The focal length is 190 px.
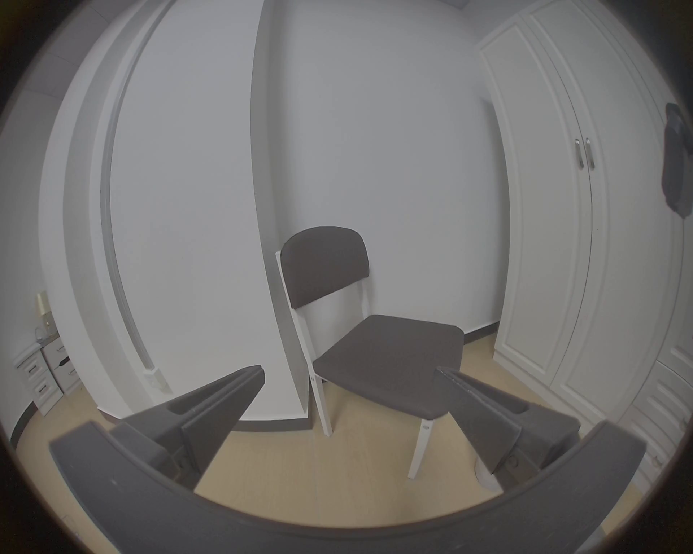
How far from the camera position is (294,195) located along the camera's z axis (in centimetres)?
71.8

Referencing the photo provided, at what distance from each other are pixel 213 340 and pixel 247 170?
539mm

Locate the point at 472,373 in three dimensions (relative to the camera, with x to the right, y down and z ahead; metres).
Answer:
(0.698, 0.529, 0.839)

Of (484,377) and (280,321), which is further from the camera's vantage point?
(484,377)

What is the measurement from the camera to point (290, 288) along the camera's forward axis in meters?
0.457

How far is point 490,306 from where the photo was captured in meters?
1.037

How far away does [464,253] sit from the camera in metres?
0.907

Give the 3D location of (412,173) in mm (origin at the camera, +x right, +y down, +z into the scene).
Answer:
(307, -482, 764)

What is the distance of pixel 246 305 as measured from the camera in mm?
514

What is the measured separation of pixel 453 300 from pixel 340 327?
0.649 metres

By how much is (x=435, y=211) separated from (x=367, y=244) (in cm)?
38.4

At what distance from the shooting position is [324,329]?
871mm

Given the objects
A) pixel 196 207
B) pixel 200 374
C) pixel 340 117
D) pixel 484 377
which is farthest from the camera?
pixel 484 377

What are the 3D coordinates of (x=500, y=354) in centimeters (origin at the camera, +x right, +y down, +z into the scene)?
(88.3, 44.1, 82.6)

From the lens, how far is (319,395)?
54.5 cm

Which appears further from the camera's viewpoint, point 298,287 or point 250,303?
point 250,303

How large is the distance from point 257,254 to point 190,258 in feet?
0.721

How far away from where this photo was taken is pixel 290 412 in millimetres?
632

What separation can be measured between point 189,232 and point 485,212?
4.381 ft

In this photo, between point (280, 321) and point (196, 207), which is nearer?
point (196, 207)

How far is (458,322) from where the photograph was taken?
101.5 centimetres

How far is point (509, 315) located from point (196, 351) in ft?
4.582

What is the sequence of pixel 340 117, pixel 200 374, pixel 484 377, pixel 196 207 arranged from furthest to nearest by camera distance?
pixel 484 377, pixel 340 117, pixel 200 374, pixel 196 207
